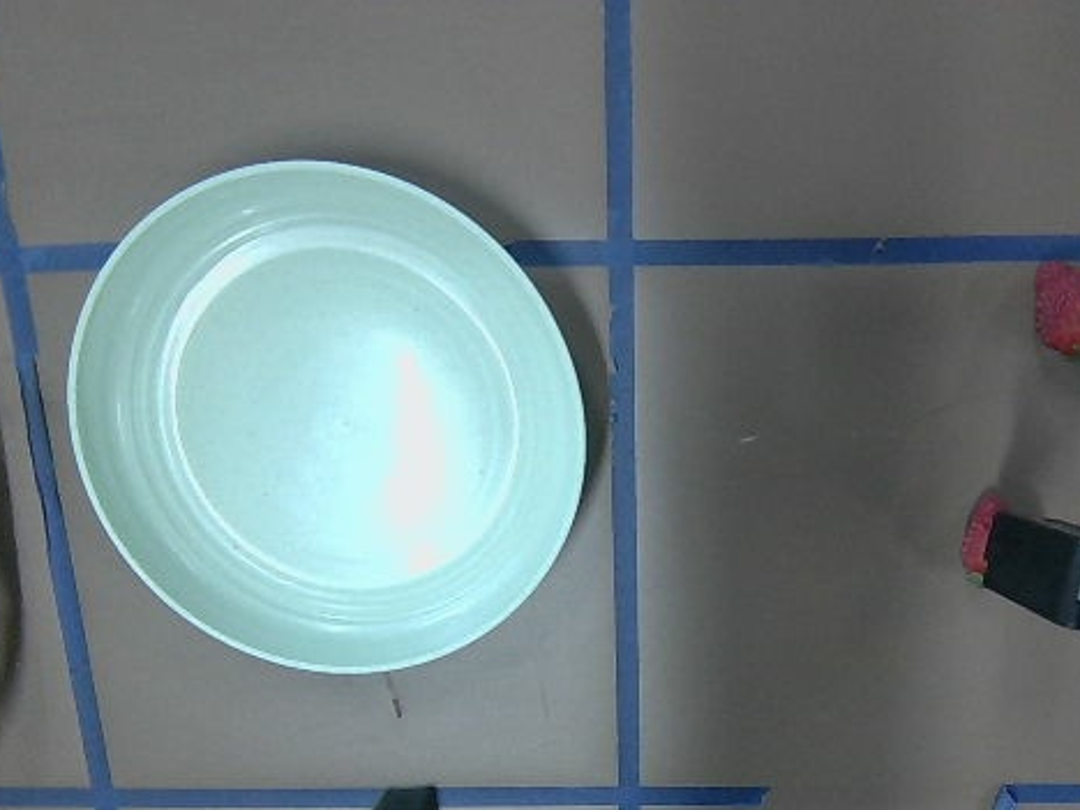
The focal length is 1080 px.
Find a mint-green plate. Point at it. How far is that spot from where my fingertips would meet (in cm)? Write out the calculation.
Where the fingertips would meet: pixel (763, 809), depth: about 15.9 cm
Mint-green plate: pixel (326, 391), depth: about 42.7 cm
Forward = object depth - fingertip depth = 42.7 - 15.9 = 26.8 cm
Right of the fingertips: about -15.3 cm
Down from the fingertips: about -10.1 cm
Straight-line distance = sqrt(forward^2 + right^2 + down^2) = sqrt(26.8^2 + (-15.3)^2 + (-10.1)^2) = 32.5 cm
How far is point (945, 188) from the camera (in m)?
0.41
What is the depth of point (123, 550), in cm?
42.1
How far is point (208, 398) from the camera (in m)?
0.43
